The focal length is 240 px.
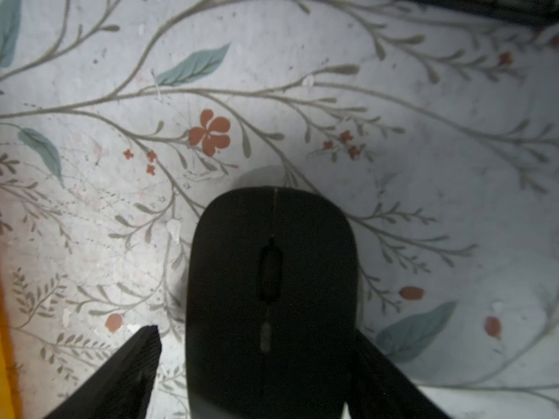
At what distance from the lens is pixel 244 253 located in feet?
0.247

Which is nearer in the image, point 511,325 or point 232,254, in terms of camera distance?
point 232,254

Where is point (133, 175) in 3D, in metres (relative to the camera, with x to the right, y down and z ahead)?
(-0.059, -0.013, 0.087)

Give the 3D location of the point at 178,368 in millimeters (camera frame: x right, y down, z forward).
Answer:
(-49, 70, 107)

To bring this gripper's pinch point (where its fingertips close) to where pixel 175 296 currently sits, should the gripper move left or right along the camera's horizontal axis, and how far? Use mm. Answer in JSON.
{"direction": "left", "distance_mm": 35}

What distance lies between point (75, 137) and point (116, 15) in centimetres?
4.5

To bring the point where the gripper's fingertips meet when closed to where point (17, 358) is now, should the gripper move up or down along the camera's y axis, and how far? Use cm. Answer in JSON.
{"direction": "down", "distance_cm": 2.4}

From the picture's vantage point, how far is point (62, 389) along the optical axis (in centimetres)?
11.2

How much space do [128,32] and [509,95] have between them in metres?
0.126

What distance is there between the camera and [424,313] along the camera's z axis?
0.098m

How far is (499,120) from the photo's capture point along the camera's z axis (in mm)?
82

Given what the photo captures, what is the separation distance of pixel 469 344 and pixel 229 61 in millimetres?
132

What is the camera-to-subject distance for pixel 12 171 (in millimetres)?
88

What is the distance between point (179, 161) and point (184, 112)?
0.017 meters

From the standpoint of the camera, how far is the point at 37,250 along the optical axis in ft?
0.313

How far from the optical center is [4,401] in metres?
0.102

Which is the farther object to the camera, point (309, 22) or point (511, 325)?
point (511, 325)

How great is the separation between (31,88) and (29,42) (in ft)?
0.051

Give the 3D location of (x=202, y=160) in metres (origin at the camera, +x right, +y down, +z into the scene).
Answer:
(-0.030, -0.017, 0.086)

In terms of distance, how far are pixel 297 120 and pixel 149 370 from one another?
101 millimetres

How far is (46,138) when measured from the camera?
84 millimetres

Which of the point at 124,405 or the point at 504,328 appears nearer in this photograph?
the point at 124,405

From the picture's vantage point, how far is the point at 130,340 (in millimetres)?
76

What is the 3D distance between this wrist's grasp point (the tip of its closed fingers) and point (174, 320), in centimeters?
3.7

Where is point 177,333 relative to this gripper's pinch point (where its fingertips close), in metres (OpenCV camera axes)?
(-0.035, 0.004, 0.008)
